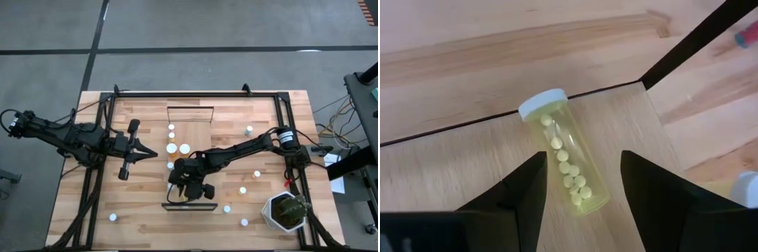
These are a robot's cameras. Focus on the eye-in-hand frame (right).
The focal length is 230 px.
**wrist cam says up or down from the gripper's centerline for the yellow-green medicine bottle at pixel <568, 166>? Use a full sentence.**
For the jaws to point directly at the yellow-green medicine bottle at pixel <568, 166>, the camera frame direction is down.

**How far does the yellow-green medicine bottle at pixel <568, 166> sit to either side of the jaws in metres? Use a full sentence.**
The lateral move that lines the hand up with the yellow-green medicine bottle at pixel <568, 166> is 0.010 meters to the left.

**Along the line the hand is pointing, how far ahead of the fingertips does the yellow-green medicine bottle at pixel <568, 166> lie in metres? Use a full sentence.**
Along the tool axis, the yellow-green medicine bottle at pixel <568, 166> sits beyond the tool tip by 0.014 meters.

